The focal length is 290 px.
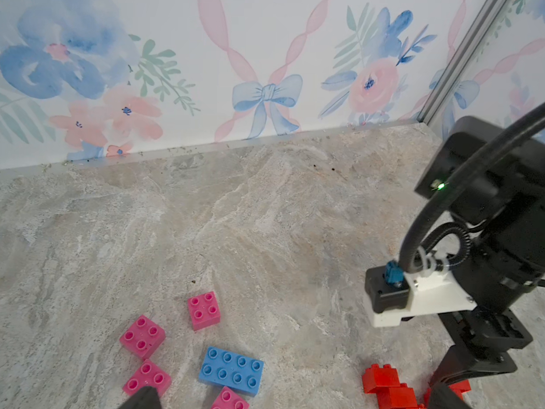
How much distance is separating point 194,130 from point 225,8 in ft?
0.620

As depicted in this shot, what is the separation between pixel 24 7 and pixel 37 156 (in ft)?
0.623

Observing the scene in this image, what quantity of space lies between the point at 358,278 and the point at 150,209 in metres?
0.324

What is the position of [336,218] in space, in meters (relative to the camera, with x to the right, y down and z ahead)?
(0.113, 0.025, 0.507)

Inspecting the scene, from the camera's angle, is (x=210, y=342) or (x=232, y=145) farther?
(x=232, y=145)

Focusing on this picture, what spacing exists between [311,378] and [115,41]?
1.544 ft

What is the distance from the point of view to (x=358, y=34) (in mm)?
572

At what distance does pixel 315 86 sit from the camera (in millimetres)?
609

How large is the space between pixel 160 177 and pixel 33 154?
174 mm

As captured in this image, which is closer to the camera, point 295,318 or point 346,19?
point 295,318

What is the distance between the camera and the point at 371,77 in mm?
659

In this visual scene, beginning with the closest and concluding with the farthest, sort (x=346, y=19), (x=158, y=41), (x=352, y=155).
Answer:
(x=158, y=41) < (x=346, y=19) < (x=352, y=155)

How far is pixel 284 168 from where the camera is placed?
1.848 feet

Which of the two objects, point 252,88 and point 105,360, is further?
point 252,88

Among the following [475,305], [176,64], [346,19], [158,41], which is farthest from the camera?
[346,19]

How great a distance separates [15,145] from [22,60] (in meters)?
0.118

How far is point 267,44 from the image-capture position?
1.673 ft

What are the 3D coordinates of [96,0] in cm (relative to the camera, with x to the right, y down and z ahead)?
(-20.4, -22.3, 38.5)

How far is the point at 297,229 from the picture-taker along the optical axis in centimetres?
47.5

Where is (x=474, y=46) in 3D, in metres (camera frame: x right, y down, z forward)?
(0.484, -0.350, 0.695)

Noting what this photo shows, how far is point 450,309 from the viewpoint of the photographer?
0.245 metres

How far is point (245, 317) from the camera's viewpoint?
14.42 inches

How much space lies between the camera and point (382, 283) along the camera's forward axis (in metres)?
0.251
